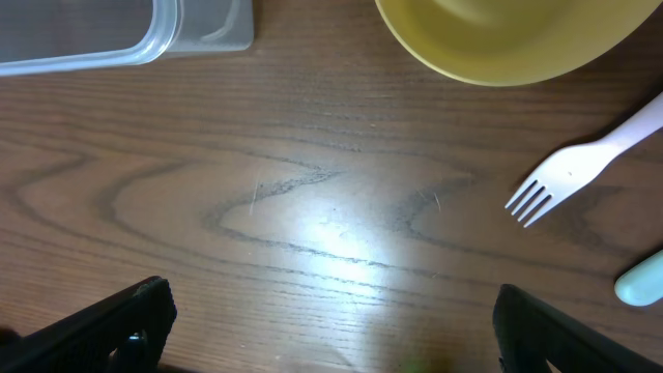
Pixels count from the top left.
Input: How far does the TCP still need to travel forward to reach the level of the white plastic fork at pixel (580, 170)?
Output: Estimated 4.0 in.
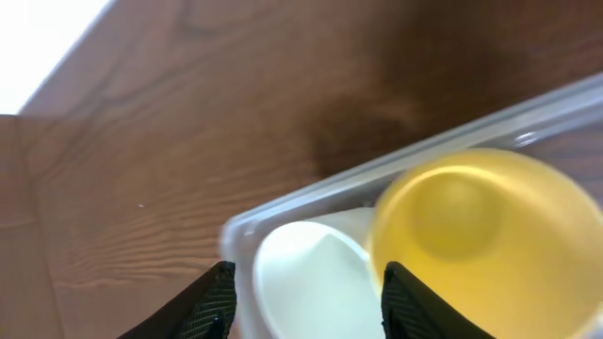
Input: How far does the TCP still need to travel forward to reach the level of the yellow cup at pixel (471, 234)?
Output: Estimated 2.9 in.
